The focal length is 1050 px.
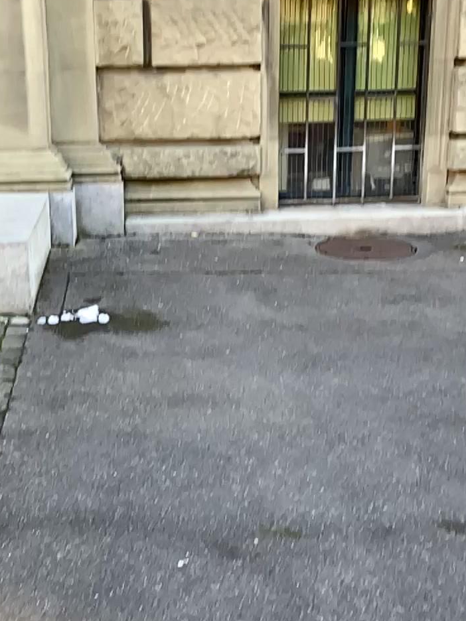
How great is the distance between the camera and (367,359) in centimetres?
478

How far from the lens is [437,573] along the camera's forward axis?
314 centimetres

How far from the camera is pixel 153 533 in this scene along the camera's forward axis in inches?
131

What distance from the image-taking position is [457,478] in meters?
3.73

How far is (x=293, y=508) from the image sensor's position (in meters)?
3.51

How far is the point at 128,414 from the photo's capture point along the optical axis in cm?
422

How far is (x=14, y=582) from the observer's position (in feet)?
9.96

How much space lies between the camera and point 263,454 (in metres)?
3.90

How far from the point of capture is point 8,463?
378 cm
